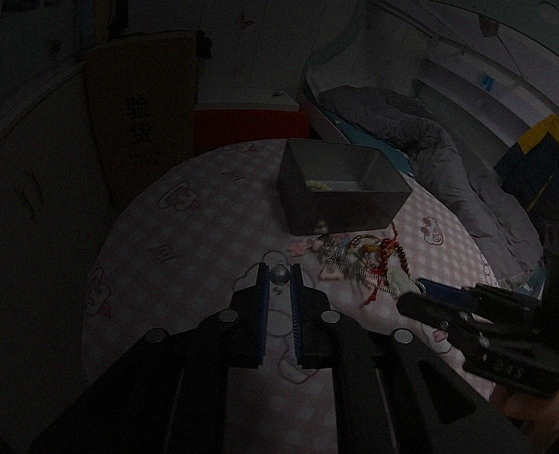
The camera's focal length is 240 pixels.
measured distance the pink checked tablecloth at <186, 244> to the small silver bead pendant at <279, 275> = 13.7 cm
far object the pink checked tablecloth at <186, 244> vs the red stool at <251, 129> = the red stool
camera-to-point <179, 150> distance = 92.7 cm
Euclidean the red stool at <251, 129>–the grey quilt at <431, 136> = 100.9 cm
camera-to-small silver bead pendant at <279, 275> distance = 12.1 cm
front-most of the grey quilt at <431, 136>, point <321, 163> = point <321, 163>
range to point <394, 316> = 21.4 cm
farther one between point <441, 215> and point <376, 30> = point <376, 30>
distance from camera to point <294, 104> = 132.2 cm
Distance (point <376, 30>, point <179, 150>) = 165.8 cm
